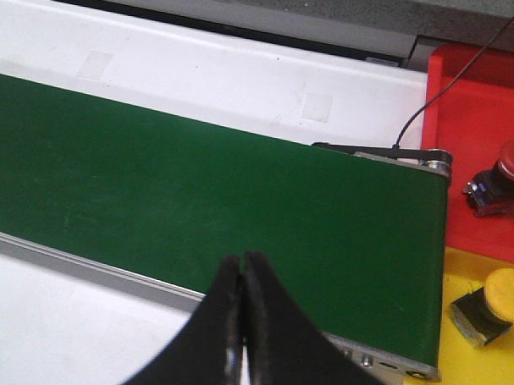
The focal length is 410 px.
lateral offset of the red button seen at (493, 184) from the gripper fingers? Measure in centimetres. 21.8cm to the right.
10cm forward along the gripper axis — would that still leave it short of the red button seen at (493, 184)? Yes.
How far is it from the fingertips to the red tray seen at (472, 107)? Measure in centimetres. 43.5cm.
Looking at the image, how far left or right of the fingertips is the yellow button seen at (484, 305)? Measure in centimetres. 17.1cm to the right.
what in-plane offset gets the end effector aligned with the yellow tray seen at (472, 361) in the wrist cam view
Measure in centimetres. 18.0cm to the right; 18.3cm down.
